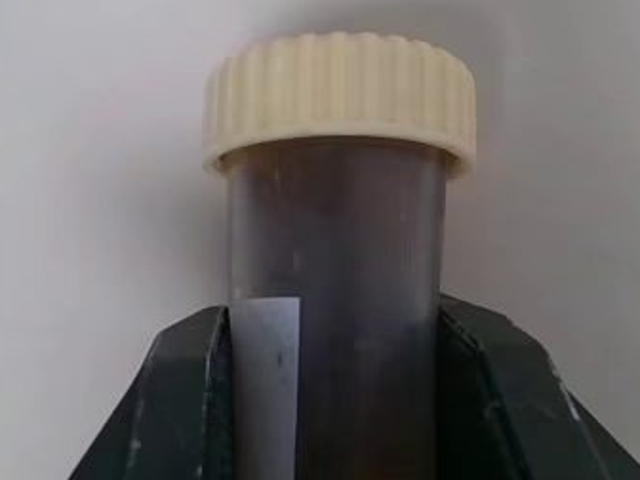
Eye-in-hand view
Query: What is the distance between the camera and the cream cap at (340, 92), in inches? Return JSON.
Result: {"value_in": 3.2}
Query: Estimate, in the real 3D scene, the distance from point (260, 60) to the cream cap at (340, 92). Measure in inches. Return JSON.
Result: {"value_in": 0.4}
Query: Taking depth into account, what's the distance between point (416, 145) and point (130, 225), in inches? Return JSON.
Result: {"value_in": 1.8}
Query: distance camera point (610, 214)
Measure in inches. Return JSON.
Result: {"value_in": 4.3}
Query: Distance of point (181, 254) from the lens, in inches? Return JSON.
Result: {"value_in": 4.2}
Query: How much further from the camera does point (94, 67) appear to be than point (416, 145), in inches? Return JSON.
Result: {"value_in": 1.2}
